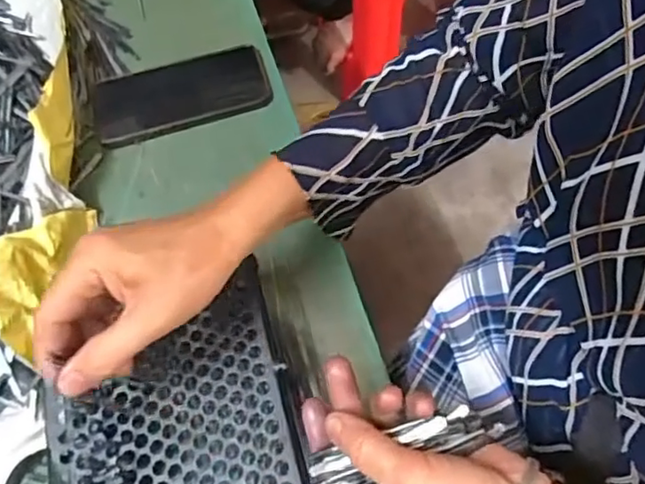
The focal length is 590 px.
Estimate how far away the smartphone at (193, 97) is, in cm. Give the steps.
Edges: (93, 119), (267, 74)
Physical size across the view ≈ 17.4 cm
Apparent size = √((267 − 93)² + (119 − 74)²) = 180 px
Depth = focal length × physical size / apparent size = 590 × 17.4 / 180 = 57.0 cm
